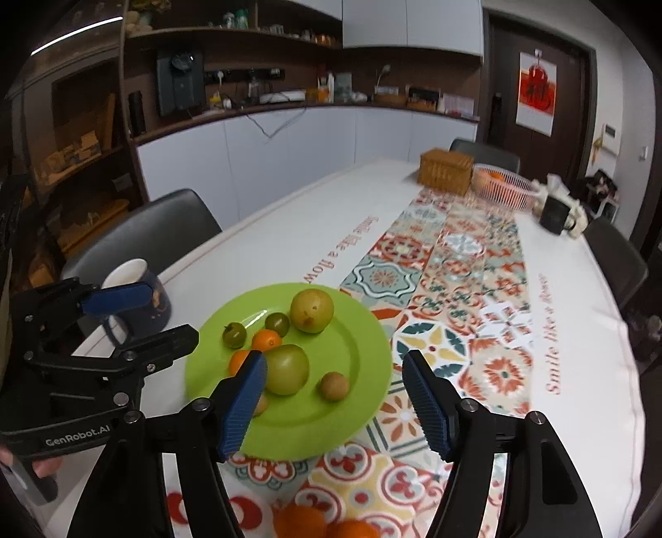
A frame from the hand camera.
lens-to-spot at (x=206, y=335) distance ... 27.0 centimeters
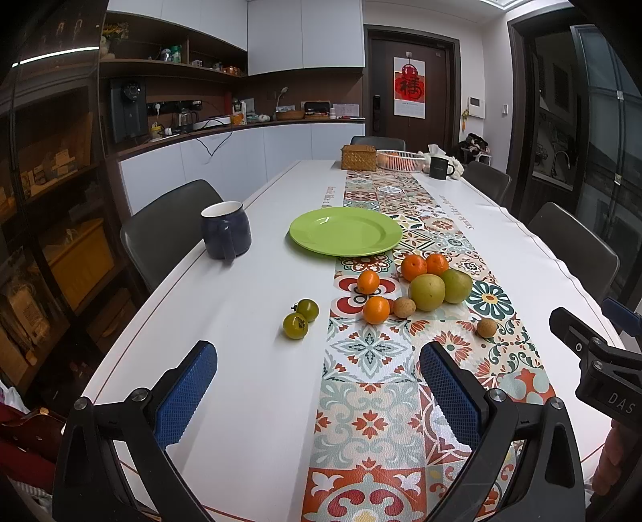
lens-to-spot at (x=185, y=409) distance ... 7.3 centimeters
